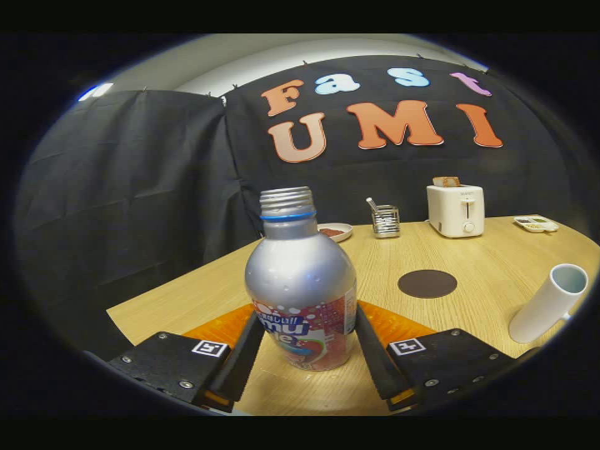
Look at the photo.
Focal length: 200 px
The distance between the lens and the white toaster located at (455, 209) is 423 mm.
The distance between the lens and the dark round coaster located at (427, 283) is 294 mm.
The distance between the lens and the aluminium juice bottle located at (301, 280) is 94 mm.
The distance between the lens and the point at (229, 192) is 1162 mm.
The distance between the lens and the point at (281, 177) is 1104 mm.
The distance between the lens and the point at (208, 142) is 1052 mm.
